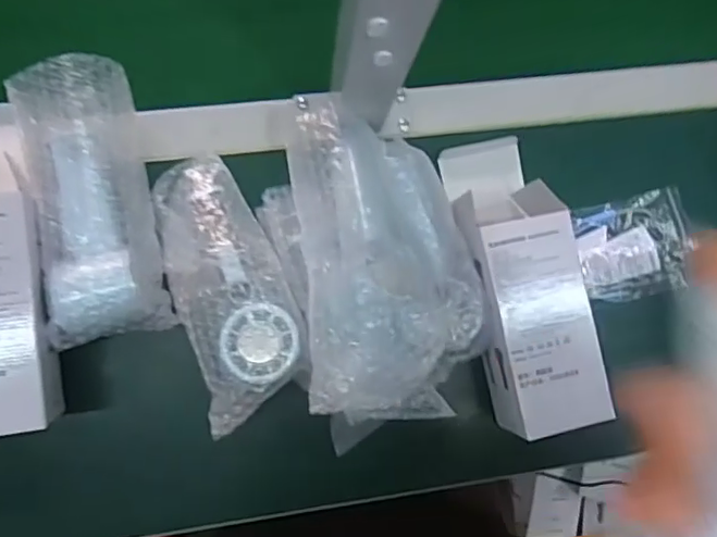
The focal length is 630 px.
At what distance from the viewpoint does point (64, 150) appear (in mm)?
457

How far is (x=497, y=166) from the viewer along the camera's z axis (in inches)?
20.95

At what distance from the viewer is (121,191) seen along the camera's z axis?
468mm

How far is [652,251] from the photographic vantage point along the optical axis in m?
0.542

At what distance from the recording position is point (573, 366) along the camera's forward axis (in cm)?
46.1

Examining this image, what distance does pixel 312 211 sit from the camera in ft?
1.495

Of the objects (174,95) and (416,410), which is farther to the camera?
(174,95)

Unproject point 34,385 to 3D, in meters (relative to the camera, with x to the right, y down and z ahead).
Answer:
(-0.220, 0.079, 0.438)

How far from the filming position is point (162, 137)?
1.666 feet

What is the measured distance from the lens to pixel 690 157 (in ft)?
2.265

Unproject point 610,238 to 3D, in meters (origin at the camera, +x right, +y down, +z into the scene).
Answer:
(0.218, -0.026, 0.540)

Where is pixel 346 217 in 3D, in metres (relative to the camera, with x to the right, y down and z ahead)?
(-0.008, -0.035, 0.436)

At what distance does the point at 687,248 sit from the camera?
545 millimetres

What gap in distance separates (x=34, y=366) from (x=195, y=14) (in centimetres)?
37.2

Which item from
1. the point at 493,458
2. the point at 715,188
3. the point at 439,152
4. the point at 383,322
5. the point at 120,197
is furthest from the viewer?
the point at 715,188

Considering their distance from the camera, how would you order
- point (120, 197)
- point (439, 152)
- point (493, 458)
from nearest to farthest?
point (120, 197), point (439, 152), point (493, 458)

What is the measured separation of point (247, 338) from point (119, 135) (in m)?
0.179

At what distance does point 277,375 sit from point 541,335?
19.6cm

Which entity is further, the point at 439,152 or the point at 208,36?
the point at 208,36

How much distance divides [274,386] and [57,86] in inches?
10.27

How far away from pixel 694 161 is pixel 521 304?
36.1 centimetres

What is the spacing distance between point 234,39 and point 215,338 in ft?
1.081

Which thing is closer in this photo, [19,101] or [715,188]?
[19,101]
